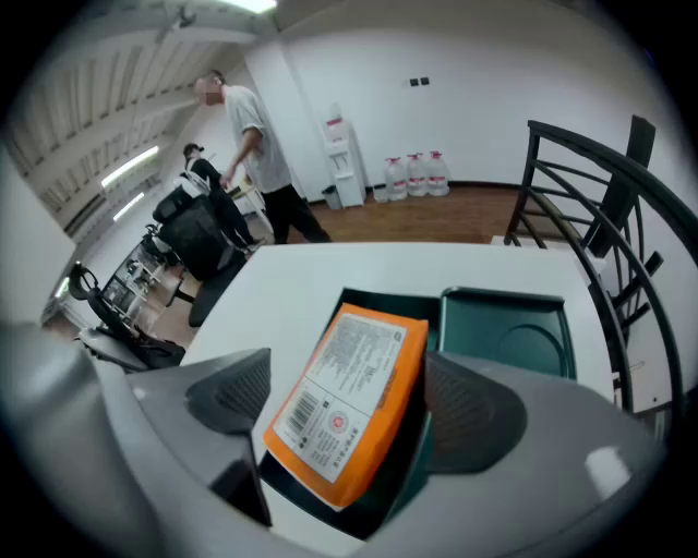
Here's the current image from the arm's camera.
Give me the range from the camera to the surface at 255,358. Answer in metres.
approximately 0.071 metres
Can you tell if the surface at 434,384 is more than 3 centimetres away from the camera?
yes
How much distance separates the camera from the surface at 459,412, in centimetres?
approximately 4.7 centimetres
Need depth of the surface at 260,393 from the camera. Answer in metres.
approximately 0.069 metres
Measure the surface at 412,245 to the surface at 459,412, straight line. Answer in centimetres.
approximately 38.7 centimetres
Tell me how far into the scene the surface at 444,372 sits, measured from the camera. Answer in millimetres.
approximately 62 millimetres
